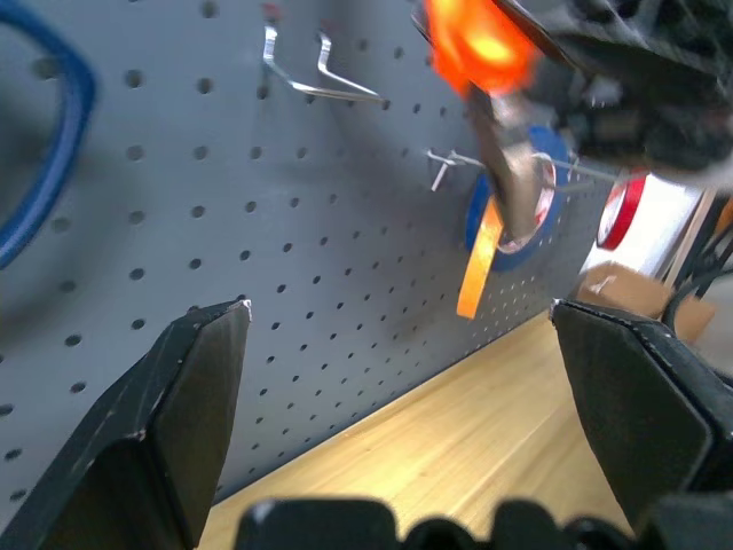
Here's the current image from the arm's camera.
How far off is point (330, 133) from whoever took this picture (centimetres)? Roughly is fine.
22
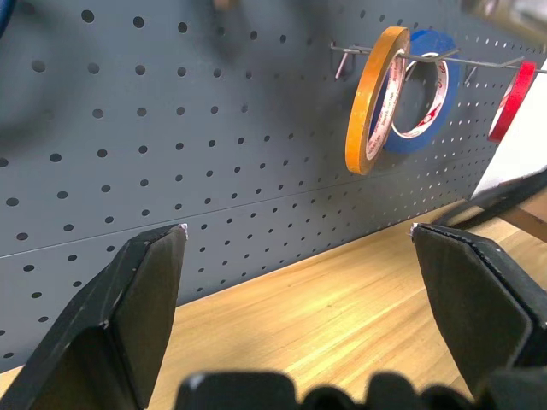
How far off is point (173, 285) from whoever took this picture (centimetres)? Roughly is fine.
9
